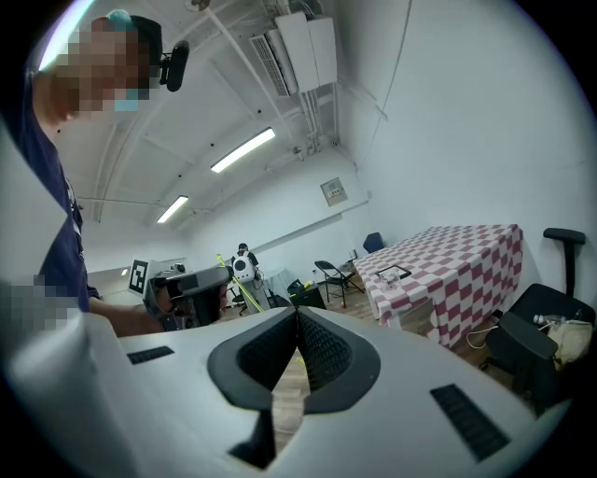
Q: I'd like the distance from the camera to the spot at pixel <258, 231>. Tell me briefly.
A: The z-distance from the camera to the spot at pixel <258, 231> is 354.8 cm.
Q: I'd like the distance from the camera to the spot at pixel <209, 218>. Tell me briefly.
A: The z-distance from the camera to the spot at pixel <209, 218> is 392.4 cm.
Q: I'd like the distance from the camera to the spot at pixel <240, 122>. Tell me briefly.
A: The z-distance from the camera to the spot at pixel <240, 122> is 191.2 cm.
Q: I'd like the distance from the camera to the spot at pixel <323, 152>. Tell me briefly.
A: The z-distance from the camera to the spot at pixel <323, 152> is 306.2 cm.
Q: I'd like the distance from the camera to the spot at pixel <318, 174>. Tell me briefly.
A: The z-distance from the camera to the spot at pixel <318, 174> is 312.0 cm.
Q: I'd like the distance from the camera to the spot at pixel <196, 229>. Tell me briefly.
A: The z-distance from the camera to the spot at pixel <196, 229> is 409.2 cm.
